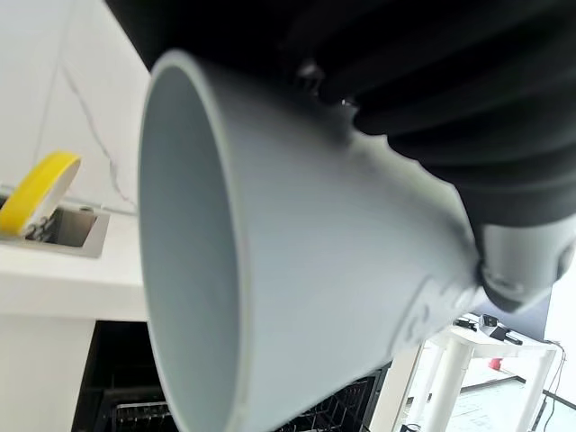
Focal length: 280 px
- pixel x=109, y=171 z-depth: 732 mm
- camera distance difference pixel x=517, y=296 vs pixel x=521, y=163: 35 mm
- depth reading for pixel x=18, y=306: 245 mm
- further back: pixel x=47, y=108 or pixel x=314, y=209: Pixel x=47, y=108
- pixel x=297, y=370 camera range: 62 mm
- estimated 3D distance, pixel x=521, y=163 to pixel x=297, y=370: 64 mm
- 3D dist pixel x=517, y=296 to pixel x=109, y=171: 864 mm
